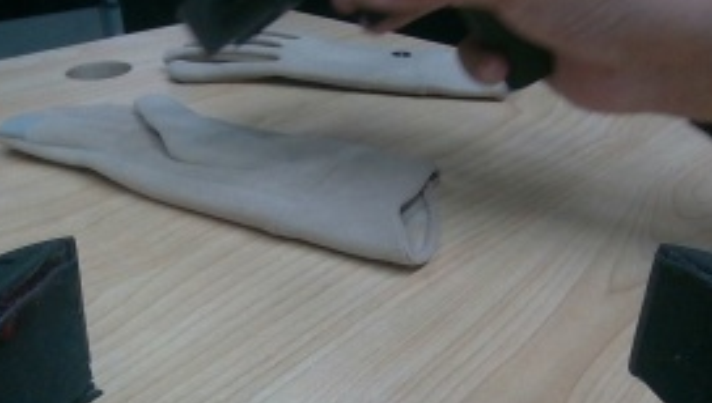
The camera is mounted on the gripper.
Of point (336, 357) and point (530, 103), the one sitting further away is point (530, 103).
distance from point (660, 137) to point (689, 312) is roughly 29.7 cm
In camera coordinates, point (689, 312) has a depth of 8.3 cm.
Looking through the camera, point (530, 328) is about 19.8 cm away.
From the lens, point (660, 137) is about 34.6 cm away.
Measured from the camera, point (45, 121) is 30.7 cm away.
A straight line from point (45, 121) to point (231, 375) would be 21.6 cm long.
